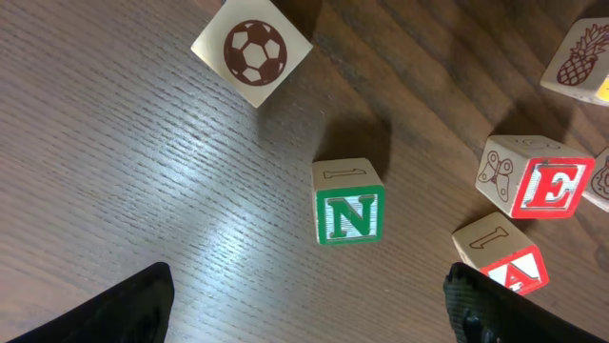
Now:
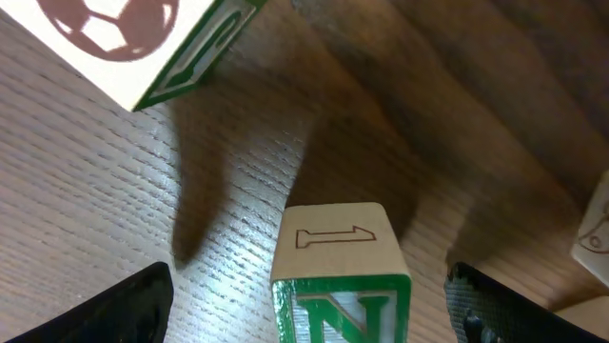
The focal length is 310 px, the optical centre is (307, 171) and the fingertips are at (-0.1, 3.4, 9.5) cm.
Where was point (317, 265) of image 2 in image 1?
[337, 184]
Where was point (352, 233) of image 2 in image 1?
[353, 171]
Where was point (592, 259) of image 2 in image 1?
[485, 188]
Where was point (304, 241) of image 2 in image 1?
[329, 175]
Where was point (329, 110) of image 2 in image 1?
[339, 105]
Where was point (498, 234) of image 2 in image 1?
[434, 175]
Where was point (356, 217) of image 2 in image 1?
[354, 164]
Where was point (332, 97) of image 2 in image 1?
[340, 98]
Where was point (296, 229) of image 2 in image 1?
[323, 171]
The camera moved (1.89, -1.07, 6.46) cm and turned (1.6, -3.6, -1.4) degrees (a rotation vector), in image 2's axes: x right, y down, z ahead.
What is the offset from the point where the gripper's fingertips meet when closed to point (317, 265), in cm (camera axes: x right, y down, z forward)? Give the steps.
Match in image 1: (337, 184)
Lens distortion: small
With the camera's turn undone = (337, 184) rotated by (-1.6, 3.6, 1.4) degrees = (356, 194)
Parallax in y = 194 - 265 = -71 px
Pixels from centre = 194 - 171 = 23 px
Depth = (focal length · move down - pixels from centre · move ahead) / parallax = (310 · (-1.07) - 23 · 6.46) / (-71) = (-331.7 - 148.58) / (-71) = -480.28 / (-71) = 6.8 cm
Right of the camera = (x - centre x) · depth / focal length = (317 - 307) · 6.8 / 310 = 0.2 cm
Down from the camera = (y - centre y) · depth / focal length = (265 - 171) · 6.8 / 310 = 2.1 cm
Offset = (right, down, depth) - fingertips = (0.2, 2.1, 6.8) - (-0.1, 3.4, 9.5) = (0.3, -1.3, -2.7) cm
Between the fingers? no
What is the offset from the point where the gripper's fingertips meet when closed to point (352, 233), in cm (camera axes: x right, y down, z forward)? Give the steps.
Match in image 1: (353, 171)
Lens distortion: small
With the camera's turn undone = (353, 171) rotated by (-1.6, 3.6, 1.4) degrees = (373, 181)
Parallax in y = 181 - 233 = -52 px
Pixels from centre = 181 - 171 = 10 px
Depth = (focal length · move down - pixels from centre · move ahead) / parallax = (310 · (-1.07) - 10 · 6.46) / (-52) = (-331.7 - 64.6) / (-52) = -396.3 / (-52) = 7.6 cm
Right of the camera = (x - centre x) · depth / focal length = (352 - 307) · 7.6 / 310 = 1.1 cm
Down from the camera = (y - centre y) · depth / focal length = (233 - 171) · 7.6 / 310 = 1.5 cm
Offset = (right, down, depth) - fingertips = (1.1, 1.5, 7.6) - (-0.1, 3.4, 9.5) = (1.2, -1.9, -1.9) cm
Between the fingers? no
